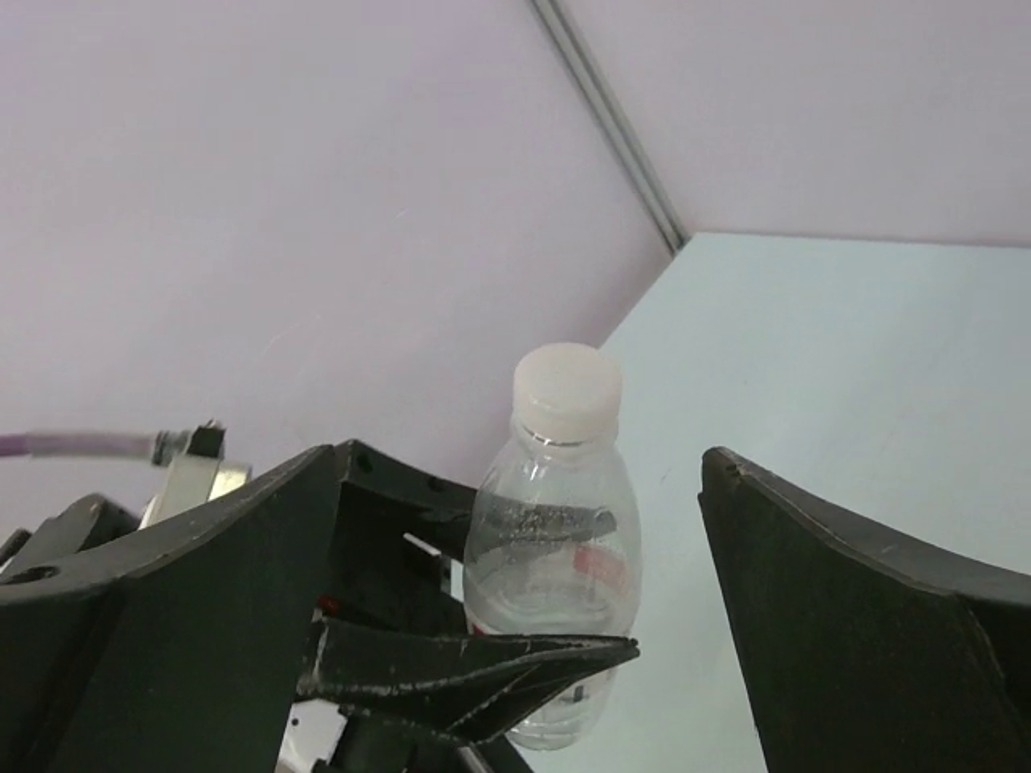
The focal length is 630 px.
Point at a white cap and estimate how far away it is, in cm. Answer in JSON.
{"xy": [567, 390], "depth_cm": 19.3}
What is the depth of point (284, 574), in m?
0.12
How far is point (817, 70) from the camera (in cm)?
64.8
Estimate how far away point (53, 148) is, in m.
0.59
